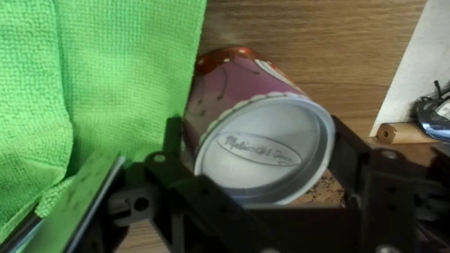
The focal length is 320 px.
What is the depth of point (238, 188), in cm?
16.9
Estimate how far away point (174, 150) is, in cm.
12.7
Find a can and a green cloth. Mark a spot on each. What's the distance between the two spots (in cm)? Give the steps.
Can: pixel (260, 130), depth: about 15.4 cm
Green cloth: pixel (53, 63), depth: about 15.0 cm
Offset across the image: about 10.1 cm
Depth offset = 15.4 - 15.0 = 0.4 cm
Straight-line distance = sqrt(offset across the image^2 + depth offset^2) = sqrt(10.1^2 + 0.4^2) = 10.1 cm
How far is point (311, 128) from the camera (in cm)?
15.7
